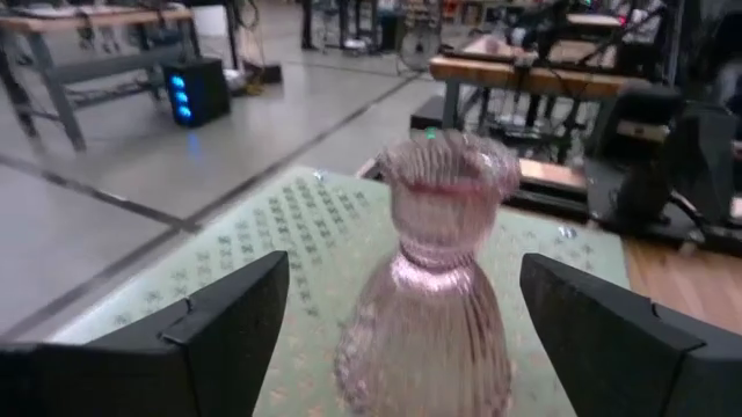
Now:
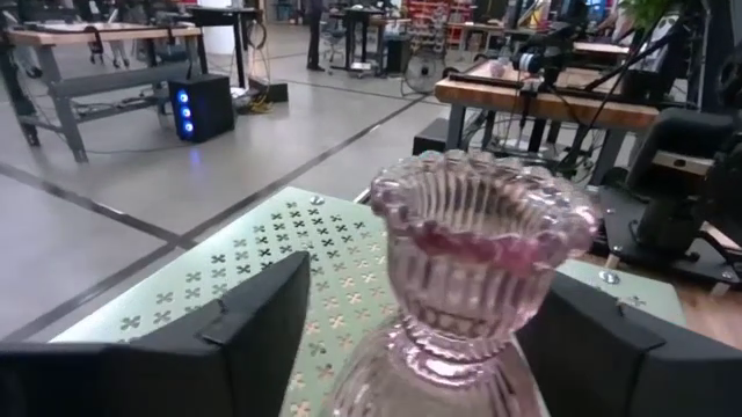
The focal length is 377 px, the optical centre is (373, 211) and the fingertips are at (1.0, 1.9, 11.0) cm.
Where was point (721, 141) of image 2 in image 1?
[673, 109]
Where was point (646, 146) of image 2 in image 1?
[610, 117]
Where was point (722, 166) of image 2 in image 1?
[674, 131]
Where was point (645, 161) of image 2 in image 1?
[609, 131]
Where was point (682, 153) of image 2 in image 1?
[641, 122]
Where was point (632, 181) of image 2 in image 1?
[600, 150]
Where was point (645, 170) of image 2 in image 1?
[609, 139]
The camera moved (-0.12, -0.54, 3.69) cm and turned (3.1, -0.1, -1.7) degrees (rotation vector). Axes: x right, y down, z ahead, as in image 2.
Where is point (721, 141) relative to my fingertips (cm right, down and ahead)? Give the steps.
In image 1: (673, 109)
Lens distortion: small
Without the rotation = (673, 109) rotated by (-3.1, 0.1, 1.7) degrees = (673, 139)
Parallax in x = 673 − 721 = -48 px
Pixels from centre = 673 − 373 = 300 px
Depth = (focal length × move right − pixels from centre × move ahead) ÷ parallax = (377 × (-0.12) − 300 × 3.69) ÷ (-48) = (-45.24 − 1107) ÷ (-48) = -1152.24 ÷ (-48) = 24.0 cm
Right of the camera ≈ 22.5 cm
Down from the camera ≈ -4.6 cm
Offset = (right, down, depth) − fingertips = (22.5, -4.6, 24.0) − (1.0, 1.9, 11.0) = (21.5, -6.5, 13.0) cm
Between the fingers? no
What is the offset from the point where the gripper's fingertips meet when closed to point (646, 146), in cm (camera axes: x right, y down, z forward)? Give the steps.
In image 1: (610, 117)
Lens distortion: small
Without the rotation = (610, 117) rotated by (-3.1, 0.1, 1.7) degrees = (611, 145)
Parallax in x = 611 − 646 = -35 px
Pixels from centre = 611 − 373 = 238 px
Depth = (focal length × move right − pixels from centre × move ahead) ÷ parallax = (377 × (-0.12) − 238 × 3.69) ÷ (-35) = (-45.24 − 878.22) ÷ (-35) = -923.46 ÷ (-35) = 26.4 cm
Right of the camera ≈ 19.4 cm
Down from the camera ≈ -4.6 cm
Offset = (right, down, depth) − fingertips = (19.4, -4.6, 26.4) − (1.0, 1.9, 11.0) = (18.4, -6.5, 15.4) cm
Between the fingers? no
